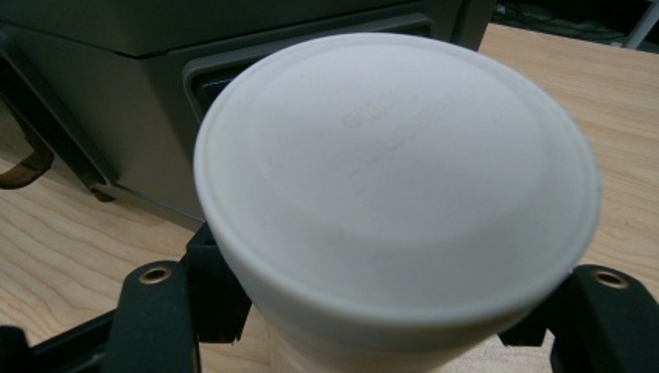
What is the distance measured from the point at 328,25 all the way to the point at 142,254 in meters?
0.133

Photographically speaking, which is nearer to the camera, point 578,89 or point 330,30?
point 330,30

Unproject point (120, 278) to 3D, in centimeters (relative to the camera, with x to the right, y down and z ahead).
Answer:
(-9.2, 4.1, 14.7)

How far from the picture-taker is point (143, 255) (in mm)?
155

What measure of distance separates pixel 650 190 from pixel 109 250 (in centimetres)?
29.5

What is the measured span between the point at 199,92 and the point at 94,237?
120 mm

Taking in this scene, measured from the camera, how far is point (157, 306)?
0.065m

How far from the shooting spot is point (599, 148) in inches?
8.64

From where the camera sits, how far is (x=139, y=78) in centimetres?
8.8

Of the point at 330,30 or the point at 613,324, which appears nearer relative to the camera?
the point at 613,324

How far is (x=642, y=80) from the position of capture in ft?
0.885

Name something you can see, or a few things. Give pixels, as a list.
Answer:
- white-capped jar [397,193]

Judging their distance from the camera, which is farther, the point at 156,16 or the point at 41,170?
the point at 41,170

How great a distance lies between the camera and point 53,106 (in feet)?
0.366

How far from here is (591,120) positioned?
0.780ft

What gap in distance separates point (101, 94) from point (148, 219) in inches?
3.28

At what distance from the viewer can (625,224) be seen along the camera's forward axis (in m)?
0.181

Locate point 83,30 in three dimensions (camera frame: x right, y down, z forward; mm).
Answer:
(-61, -39, 83)
